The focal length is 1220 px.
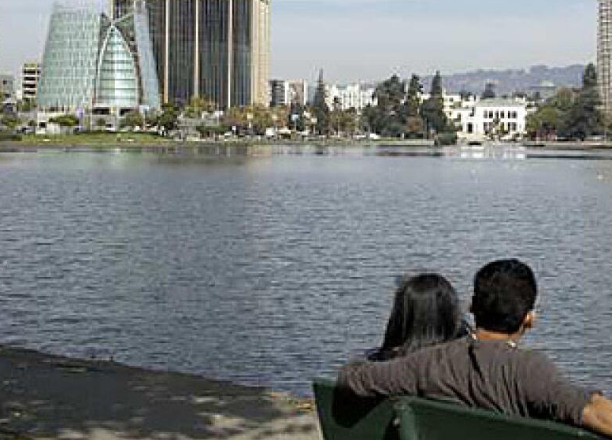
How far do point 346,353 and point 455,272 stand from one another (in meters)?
12.5

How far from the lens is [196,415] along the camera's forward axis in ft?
32.5

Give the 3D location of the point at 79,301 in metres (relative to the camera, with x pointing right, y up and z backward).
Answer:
(-4.18, -1.51, -22.69)

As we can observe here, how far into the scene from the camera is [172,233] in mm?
38882

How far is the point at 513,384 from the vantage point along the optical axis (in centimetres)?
457

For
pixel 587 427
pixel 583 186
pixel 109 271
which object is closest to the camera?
pixel 587 427

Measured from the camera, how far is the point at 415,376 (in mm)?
4822

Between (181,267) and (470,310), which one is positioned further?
(181,267)

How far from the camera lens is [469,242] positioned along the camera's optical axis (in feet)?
125

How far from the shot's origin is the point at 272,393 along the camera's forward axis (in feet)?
36.8

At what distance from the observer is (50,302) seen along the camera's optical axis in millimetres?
22555

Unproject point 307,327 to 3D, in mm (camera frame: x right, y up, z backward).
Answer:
(29, -1769, -20193)

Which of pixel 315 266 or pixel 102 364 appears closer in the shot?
pixel 102 364

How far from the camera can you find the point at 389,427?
4956mm

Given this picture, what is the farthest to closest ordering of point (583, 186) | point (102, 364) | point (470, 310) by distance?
1. point (583, 186)
2. point (102, 364)
3. point (470, 310)

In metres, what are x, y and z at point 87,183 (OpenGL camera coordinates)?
(-12.77, 2.13, -71.50)

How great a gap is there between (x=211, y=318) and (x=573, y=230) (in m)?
24.6

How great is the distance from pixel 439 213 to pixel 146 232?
53.3 feet

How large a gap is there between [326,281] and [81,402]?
16362 mm

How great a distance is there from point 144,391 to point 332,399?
19.8ft

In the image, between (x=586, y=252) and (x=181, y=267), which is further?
(x=586, y=252)

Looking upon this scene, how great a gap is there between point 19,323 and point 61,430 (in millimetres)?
11144

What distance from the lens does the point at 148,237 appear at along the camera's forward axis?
37344 mm
